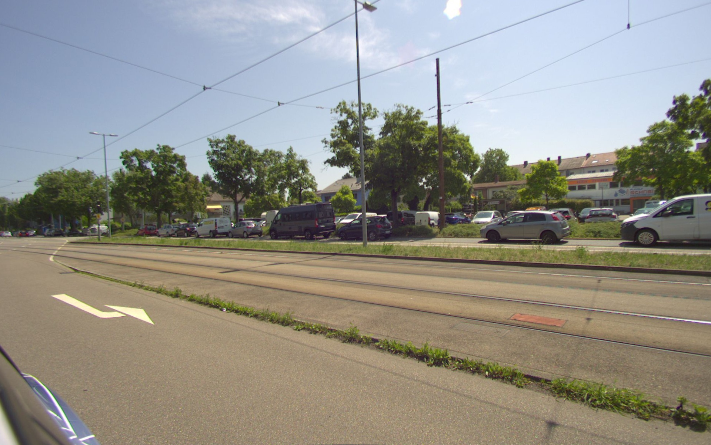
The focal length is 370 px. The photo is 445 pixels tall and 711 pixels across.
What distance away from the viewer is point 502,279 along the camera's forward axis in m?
8.77

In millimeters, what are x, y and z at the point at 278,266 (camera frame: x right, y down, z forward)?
(-2602, 1605, 13428)

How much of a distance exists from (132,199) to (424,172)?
145ft

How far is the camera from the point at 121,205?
58.9 m

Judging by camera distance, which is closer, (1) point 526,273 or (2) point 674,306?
(2) point 674,306

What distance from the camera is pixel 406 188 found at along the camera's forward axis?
26.1 m

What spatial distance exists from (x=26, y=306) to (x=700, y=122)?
2339 cm

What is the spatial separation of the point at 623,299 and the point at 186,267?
1385cm

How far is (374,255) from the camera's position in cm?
1363

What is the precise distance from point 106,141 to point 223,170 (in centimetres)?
1224

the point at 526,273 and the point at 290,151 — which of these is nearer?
the point at 526,273

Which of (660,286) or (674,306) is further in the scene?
(660,286)

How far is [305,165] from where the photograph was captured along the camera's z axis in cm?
2990

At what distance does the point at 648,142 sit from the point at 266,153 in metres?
36.8

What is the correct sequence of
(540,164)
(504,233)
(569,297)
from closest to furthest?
(569,297)
(504,233)
(540,164)

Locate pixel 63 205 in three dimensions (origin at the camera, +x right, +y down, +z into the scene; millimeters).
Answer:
(-57917, -2971, 74652)

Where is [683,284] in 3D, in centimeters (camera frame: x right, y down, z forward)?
(653, 119, 723)

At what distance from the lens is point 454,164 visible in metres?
24.3

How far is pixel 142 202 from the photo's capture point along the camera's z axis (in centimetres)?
5339

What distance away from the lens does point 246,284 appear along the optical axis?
32.3ft

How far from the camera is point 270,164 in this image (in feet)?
106

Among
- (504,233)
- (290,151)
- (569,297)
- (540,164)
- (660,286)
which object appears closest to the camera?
(569,297)

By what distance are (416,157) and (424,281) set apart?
54.3 ft
